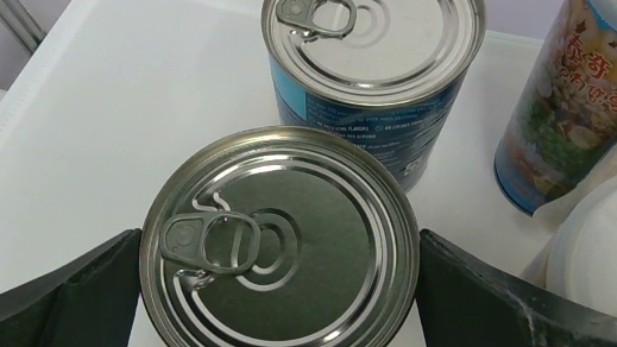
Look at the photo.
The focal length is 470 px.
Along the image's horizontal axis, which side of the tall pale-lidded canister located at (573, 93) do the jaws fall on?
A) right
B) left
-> B
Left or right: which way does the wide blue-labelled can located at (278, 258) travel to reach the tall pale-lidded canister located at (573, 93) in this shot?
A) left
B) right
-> B
